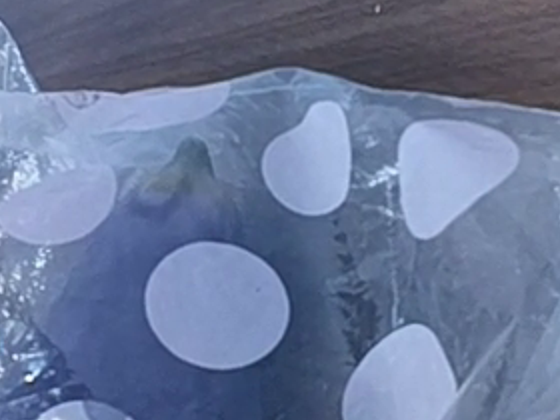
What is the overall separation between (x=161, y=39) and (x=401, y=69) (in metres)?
0.14

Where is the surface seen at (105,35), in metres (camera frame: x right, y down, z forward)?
(-0.092, -0.087, 0.336)

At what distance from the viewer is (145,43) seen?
30.4 centimetres

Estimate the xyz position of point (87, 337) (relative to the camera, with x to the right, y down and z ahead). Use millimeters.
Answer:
(-45, 29, 152)

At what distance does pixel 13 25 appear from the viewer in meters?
0.44

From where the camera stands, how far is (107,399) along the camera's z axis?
145 millimetres

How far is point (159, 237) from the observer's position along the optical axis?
15.8 cm

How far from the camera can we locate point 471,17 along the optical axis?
0.624ft

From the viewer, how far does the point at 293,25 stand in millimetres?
240

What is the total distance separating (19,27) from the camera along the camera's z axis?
1.408ft

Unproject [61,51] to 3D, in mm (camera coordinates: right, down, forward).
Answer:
(-126, -86, 364)

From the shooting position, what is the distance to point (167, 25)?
0.977ft

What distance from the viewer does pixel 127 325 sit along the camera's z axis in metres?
0.15
